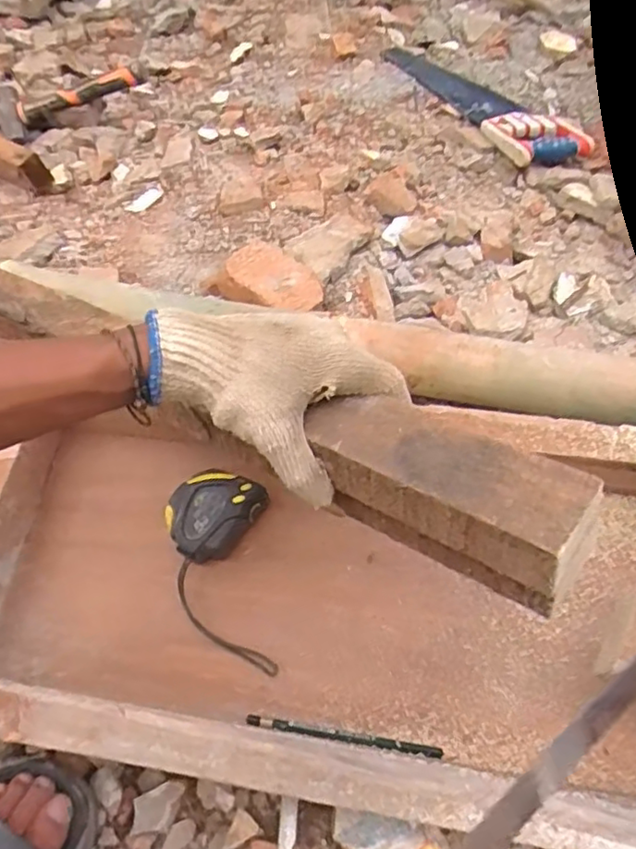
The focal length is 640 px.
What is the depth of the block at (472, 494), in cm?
38.0
